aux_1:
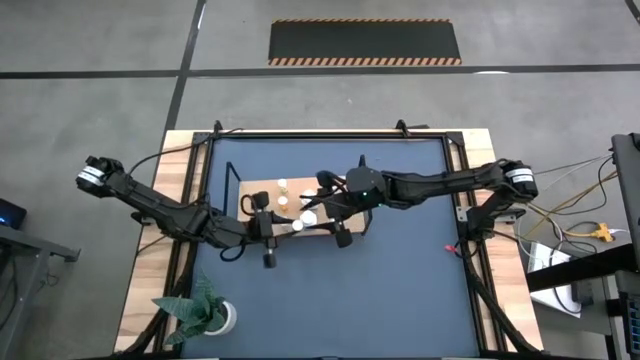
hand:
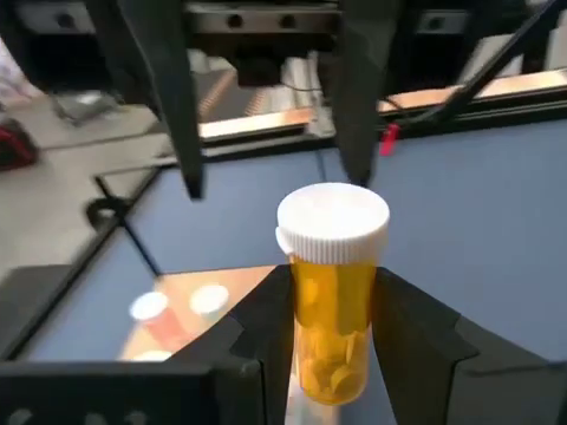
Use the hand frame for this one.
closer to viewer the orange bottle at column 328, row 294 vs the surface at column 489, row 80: orange bottle at column 328, row 294
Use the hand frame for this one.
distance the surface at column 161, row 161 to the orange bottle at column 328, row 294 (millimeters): 705
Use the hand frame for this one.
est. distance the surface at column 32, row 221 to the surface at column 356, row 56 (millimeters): 2951
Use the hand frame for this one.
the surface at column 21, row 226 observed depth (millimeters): 2532
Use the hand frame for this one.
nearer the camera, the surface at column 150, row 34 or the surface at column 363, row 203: surface at column 363, row 203
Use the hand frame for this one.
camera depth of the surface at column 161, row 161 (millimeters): 740
